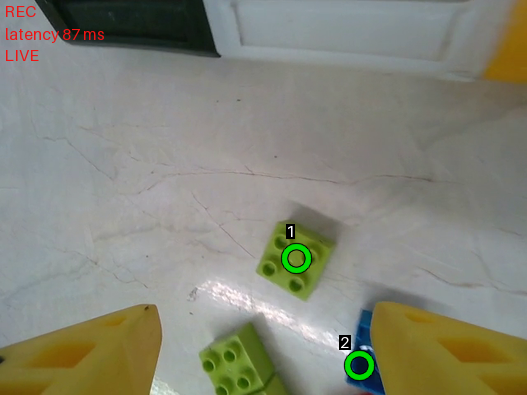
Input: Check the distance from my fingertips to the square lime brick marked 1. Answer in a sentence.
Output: That's about 7.7 centimeters.
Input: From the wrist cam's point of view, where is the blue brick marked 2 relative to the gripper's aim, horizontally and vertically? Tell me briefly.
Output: Just 4.7 centimeters to the right and 7.0 centimeters down.
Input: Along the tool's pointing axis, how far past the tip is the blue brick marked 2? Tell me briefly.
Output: Approximately 3.7 centimeters.
